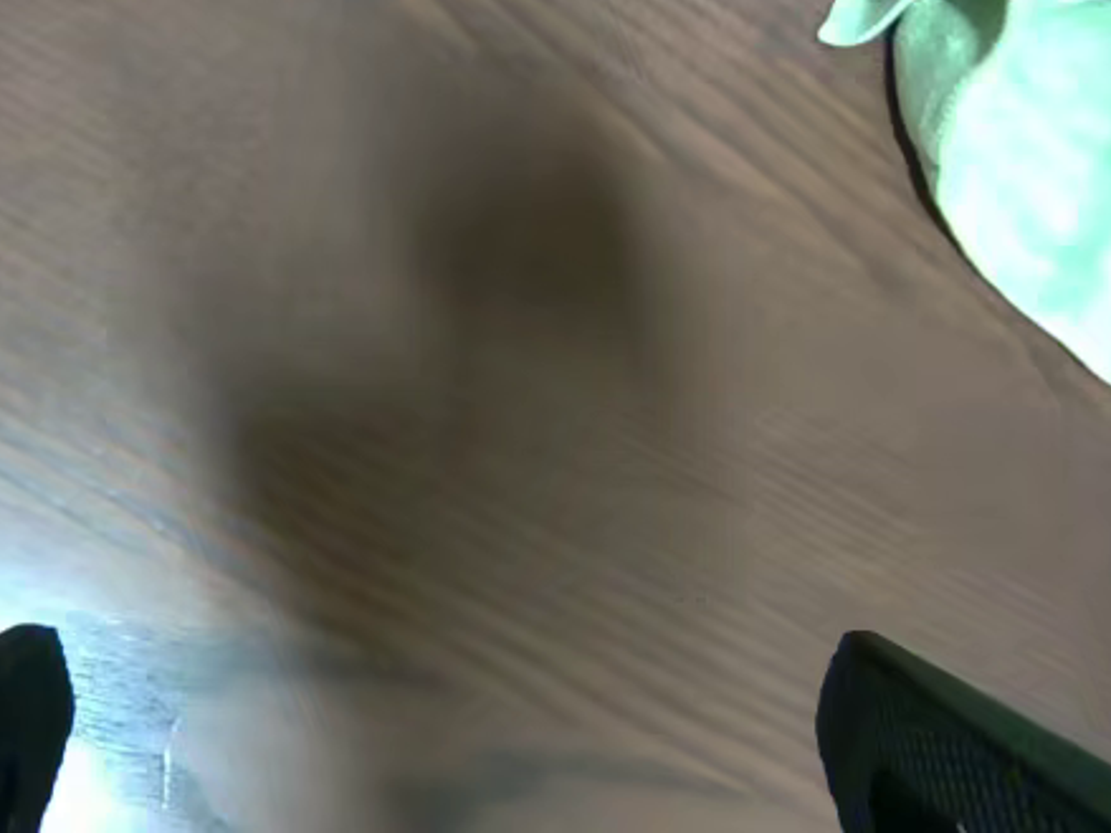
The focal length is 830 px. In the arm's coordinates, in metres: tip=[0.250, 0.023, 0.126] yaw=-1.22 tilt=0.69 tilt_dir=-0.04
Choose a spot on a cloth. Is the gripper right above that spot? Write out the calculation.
Cloth: pixel (1069, 31)
Going straight down, the gripper lands at: (283, 581)
Offset right in the image ≈ 0.309 m
Offset up in the image ≈ 0.220 m
Image right, in the arm's axes = (cos(yaw), sin(yaw)) = (cos(-1.22), sin(-1.22)) = (0.344, -0.939)
Image up, in the arm's axes = (-sin(yaw), cos(yaw)) = (0.939, 0.344)
Move = offset right * image right + offset up * image up = 0.309 * (0.344, -0.939) + 0.220 * (0.939, 0.344) = (0.313, -0.214) m
Target = tip + move = (0.250, 0.023) + (0.313, -0.214) = (0.563, -0.191) m
Length of the move = sqrt(0.313^2 + (-0.214)^2) = 0.379 m
Lined up (within 0.02 m)? 0.379 >= 0.02, so no
